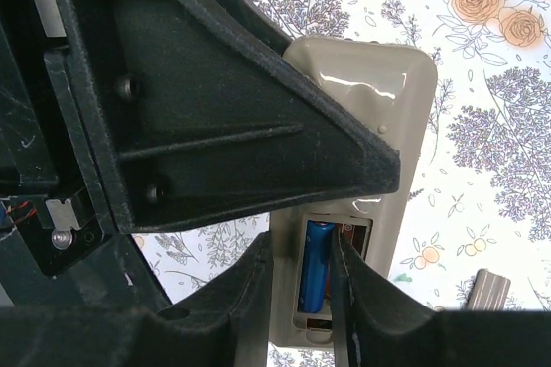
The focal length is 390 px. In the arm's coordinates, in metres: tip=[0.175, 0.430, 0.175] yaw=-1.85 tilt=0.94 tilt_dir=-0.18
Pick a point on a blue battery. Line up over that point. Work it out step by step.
Blue battery: pixel (316, 272)
Where the gripper would land: (302, 241)
Gap right in the image ≈ 0.005 m
Gap up in the image ≈ -0.011 m
Image right, in the arm's axes = (cos(yaw), sin(yaw)) = (cos(-1.85), sin(-1.85)) = (-0.276, -0.961)
Image up, in the arm's axes = (-sin(yaw), cos(yaw)) = (0.961, -0.276)
Move = gap right × image right + gap up × image up = 0.005 × (-0.276, -0.961) + (-0.011) × (0.961, -0.276) = (-0.012, -0.002) m
Target = tip + move = (0.175, 0.430) + (-0.012, -0.002) = (0.163, 0.428) m
Distance to move = √((-0.012)² + (-0.002)²) = 0.012 m
Already lined up (within 0.02 m)? 0.012 < 0.02, so yes
